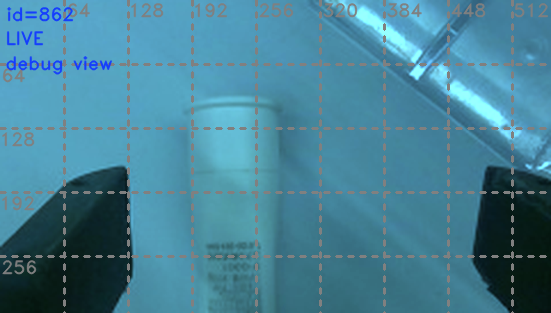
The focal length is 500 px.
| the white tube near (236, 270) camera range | 11.9 centimetres. |
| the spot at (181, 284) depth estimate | 14.3 centimetres. |
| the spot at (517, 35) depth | 14.8 centimetres. |
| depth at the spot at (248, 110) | 12.9 centimetres. |
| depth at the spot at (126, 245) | 9.2 centimetres. |
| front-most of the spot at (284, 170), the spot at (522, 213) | The spot at (522, 213). |
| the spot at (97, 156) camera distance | 15.1 centimetres. |
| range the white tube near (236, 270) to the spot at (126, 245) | 3.5 centimetres. |
